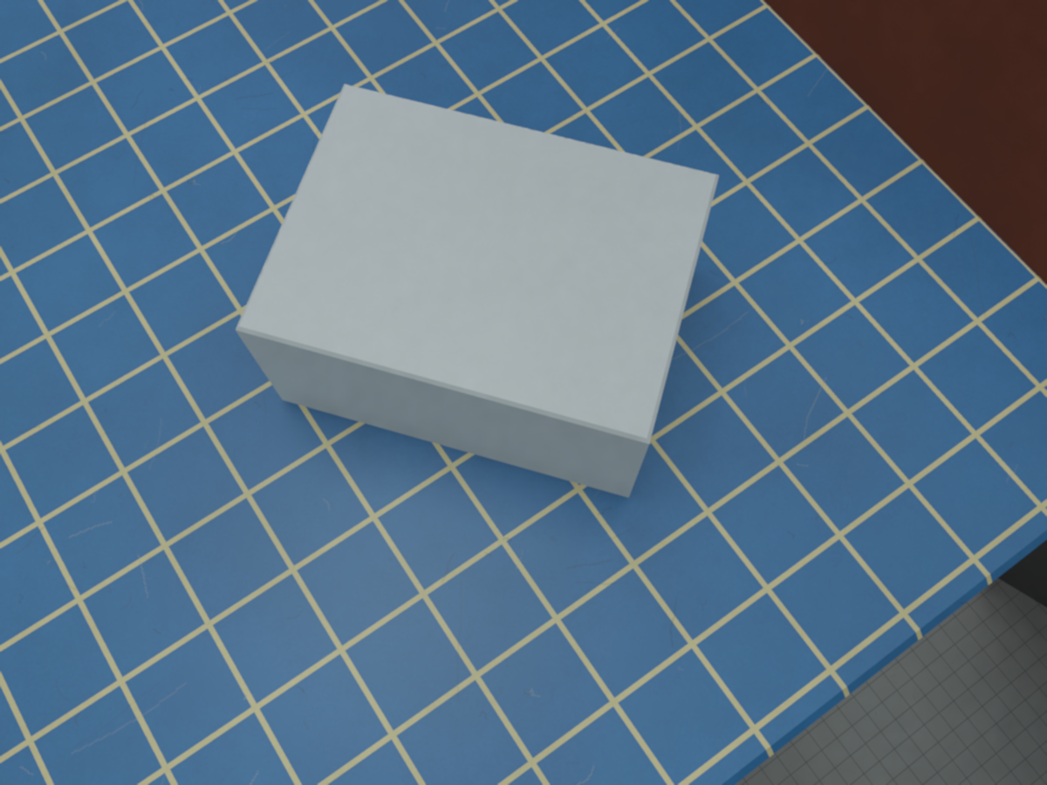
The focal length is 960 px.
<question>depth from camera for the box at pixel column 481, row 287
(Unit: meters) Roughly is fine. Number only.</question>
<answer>0.21</answer>
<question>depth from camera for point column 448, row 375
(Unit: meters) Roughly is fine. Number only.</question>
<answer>0.21</answer>
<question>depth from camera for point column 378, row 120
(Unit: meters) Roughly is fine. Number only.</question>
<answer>0.23</answer>
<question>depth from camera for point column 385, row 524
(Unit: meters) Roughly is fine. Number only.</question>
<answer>0.24</answer>
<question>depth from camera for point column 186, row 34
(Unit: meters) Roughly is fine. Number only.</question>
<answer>0.30</answer>
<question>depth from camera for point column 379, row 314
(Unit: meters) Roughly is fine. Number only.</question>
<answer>0.21</answer>
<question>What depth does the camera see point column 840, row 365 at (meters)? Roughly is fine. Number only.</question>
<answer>0.26</answer>
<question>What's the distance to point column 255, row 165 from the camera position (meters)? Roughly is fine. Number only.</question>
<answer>0.28</answer>
